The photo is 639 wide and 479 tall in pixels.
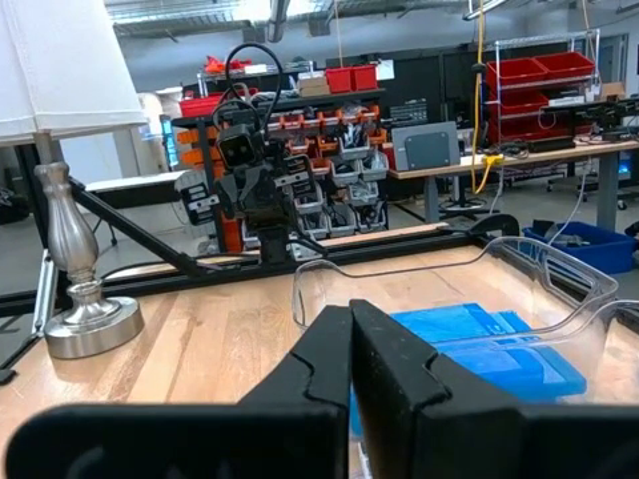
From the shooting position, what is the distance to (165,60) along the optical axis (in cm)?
493.5

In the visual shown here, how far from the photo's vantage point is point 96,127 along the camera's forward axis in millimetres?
491

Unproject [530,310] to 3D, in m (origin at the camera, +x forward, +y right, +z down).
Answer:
(0.540, 0.261, 0.088)

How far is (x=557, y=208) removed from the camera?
3.650 metres

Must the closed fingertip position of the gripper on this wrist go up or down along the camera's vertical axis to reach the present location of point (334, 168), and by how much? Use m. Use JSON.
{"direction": "up", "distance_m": 0.416}

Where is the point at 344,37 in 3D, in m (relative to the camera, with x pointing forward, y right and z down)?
(5.035, 0.283, -2.344)

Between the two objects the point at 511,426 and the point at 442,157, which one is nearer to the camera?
the point at 511,426

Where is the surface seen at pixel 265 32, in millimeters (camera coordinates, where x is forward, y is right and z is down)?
(5003, -630, -2404)

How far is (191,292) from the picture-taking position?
747 millimetres

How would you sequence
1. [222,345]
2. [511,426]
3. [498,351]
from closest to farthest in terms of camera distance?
[511,426] → [498,351] → [222,345]

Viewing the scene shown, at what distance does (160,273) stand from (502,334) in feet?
2.000

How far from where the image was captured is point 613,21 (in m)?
4.894

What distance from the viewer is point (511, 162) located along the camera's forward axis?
2.436 metres

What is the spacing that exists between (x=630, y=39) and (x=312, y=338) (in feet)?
20.862

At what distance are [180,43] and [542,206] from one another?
419.5 centimetres

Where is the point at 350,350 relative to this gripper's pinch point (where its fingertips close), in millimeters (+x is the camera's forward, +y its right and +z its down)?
(-31, -2, 1)

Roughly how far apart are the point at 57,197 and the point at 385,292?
0.470 m

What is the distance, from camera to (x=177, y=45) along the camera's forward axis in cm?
492.0

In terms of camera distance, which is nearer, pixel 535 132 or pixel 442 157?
pixel 442 157

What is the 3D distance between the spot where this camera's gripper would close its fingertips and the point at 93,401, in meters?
0.450

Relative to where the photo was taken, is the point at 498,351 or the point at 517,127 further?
the point at 517,127

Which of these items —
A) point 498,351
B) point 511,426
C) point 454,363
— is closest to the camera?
point 511,426

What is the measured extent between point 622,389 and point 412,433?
1.363ft

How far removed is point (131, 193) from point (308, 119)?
2.907m

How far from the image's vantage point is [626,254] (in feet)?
8.609

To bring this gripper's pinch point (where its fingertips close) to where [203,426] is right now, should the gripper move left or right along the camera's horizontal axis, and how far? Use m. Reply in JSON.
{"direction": "left", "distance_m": 0.017}

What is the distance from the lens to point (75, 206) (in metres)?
0.571
